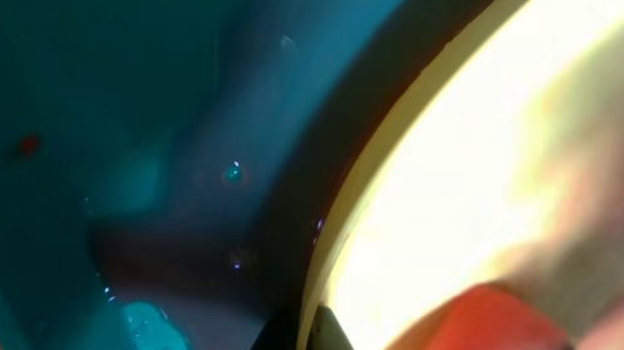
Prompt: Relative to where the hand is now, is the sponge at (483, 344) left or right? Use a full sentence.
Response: Horizontally, the sponge at (483, 344) is offset from the gripper to the right.

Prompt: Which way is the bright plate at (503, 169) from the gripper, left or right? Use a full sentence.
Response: Aligning the TCP with the bright plate at (503, 169) requires a shift to the right.

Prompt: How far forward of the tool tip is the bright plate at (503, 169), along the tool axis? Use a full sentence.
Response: Depth-wise, along the approach, the bright plate at (503, 169) lies in front of the fingers by 0.011 meters.

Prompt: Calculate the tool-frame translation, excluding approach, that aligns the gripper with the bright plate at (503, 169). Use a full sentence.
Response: To center the bright plate at (503, 169) on the tool axis, the gripper moves 0.045 meters to the right and 0.035 meters up.

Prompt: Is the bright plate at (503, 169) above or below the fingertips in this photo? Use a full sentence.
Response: In the photo, the bright plate at (503, 169) is above the fingertips.

